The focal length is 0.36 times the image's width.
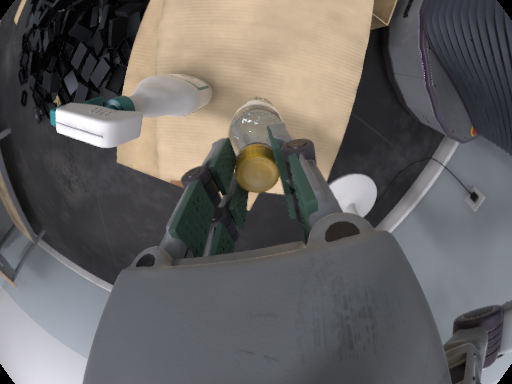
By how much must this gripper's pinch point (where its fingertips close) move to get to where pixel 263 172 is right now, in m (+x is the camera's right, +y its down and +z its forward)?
(0.004, 0.001, -0.005)

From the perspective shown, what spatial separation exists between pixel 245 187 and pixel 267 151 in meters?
0.029

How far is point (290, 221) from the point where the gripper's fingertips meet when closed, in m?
0.820

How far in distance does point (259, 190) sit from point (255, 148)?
3.0 cm

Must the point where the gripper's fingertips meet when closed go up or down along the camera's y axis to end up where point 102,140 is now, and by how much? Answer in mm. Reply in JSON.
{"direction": "up", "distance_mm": 26}

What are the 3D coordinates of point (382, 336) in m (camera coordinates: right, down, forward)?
(0.019, 0.022, 0.017)

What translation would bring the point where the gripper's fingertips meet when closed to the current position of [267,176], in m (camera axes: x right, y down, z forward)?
(0.007, 0.003, -0.003)

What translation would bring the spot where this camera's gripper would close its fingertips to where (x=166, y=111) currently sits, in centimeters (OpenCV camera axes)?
(-11.5, -8.9, 7.4)

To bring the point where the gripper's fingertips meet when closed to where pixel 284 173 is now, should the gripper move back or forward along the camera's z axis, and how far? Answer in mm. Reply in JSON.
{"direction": "back", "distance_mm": 31}

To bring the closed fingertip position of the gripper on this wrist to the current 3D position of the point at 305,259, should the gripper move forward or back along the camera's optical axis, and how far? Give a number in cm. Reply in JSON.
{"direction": "back", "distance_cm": 9.4}

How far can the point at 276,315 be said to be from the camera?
0.087ft

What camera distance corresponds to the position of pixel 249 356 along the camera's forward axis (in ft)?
0.070

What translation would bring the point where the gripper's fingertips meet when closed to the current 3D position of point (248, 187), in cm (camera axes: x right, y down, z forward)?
(-0.6, 1.1, 0.2)

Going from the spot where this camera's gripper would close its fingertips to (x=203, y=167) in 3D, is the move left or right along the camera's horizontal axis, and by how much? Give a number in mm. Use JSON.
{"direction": "left", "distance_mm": 28}

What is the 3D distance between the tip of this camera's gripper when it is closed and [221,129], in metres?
0.276

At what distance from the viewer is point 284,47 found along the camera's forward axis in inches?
10.59

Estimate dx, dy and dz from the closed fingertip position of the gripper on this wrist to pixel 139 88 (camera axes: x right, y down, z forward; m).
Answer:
(-0.141, -0.110, 0.039)

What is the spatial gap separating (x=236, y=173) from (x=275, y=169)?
1.04 inches

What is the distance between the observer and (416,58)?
27.8 centimetres

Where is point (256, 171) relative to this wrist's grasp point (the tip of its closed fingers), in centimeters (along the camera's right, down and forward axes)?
(0.0, 0.0, -0.5)
